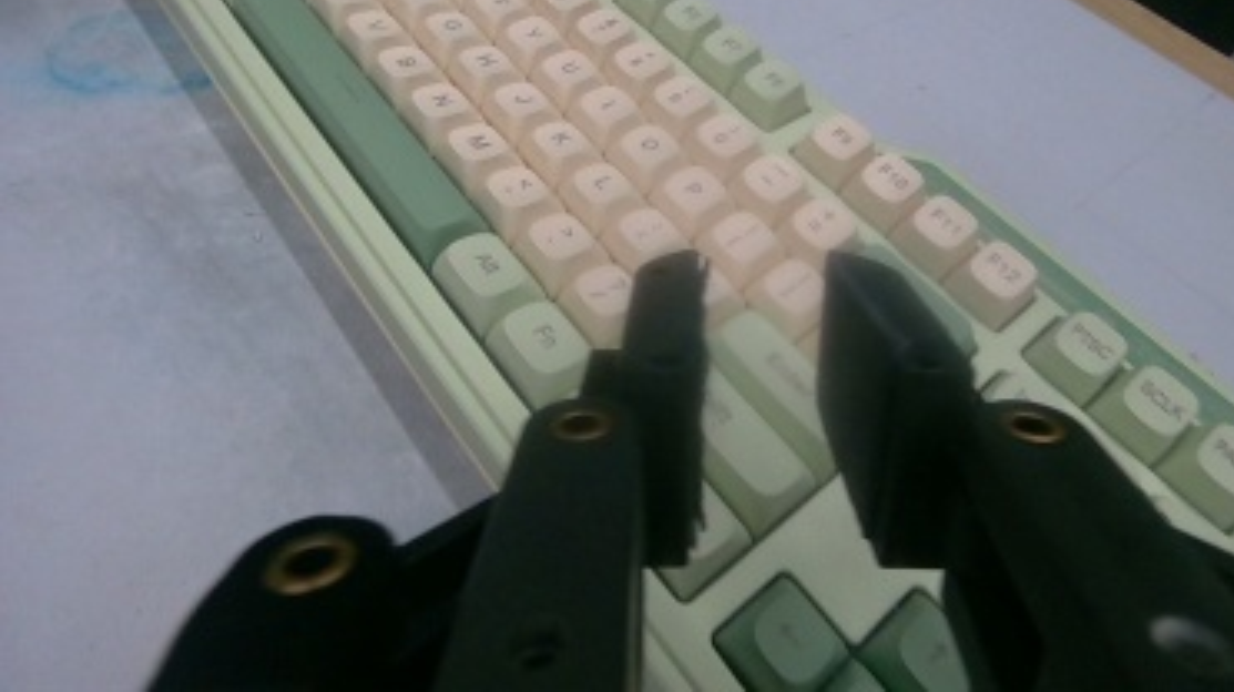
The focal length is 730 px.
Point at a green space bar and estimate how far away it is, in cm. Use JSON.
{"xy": [424, 204], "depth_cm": 17.1}
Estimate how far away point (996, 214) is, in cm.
20.5
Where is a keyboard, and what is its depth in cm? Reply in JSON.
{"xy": [527, 124], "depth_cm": 19.4}
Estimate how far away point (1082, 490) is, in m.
0.062
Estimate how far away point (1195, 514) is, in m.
0.155
